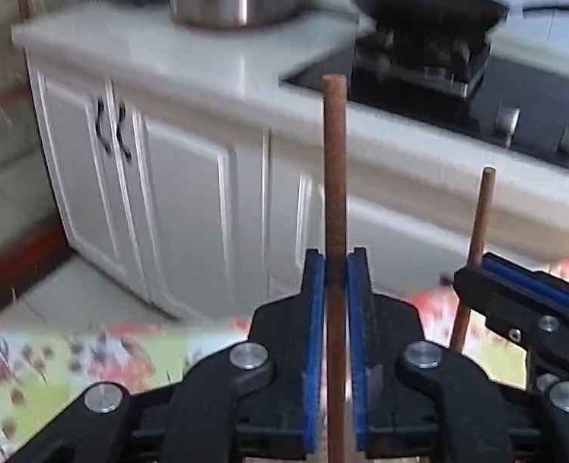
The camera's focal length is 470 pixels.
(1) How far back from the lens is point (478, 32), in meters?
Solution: 0.656 meters
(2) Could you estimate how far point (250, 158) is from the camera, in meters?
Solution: 0.751 meters
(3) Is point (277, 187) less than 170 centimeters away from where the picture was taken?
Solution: Yes
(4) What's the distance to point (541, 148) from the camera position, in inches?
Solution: 22.6 inches
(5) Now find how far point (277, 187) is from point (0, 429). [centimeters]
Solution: 54.6 centimeters
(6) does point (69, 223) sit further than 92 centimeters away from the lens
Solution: Yes
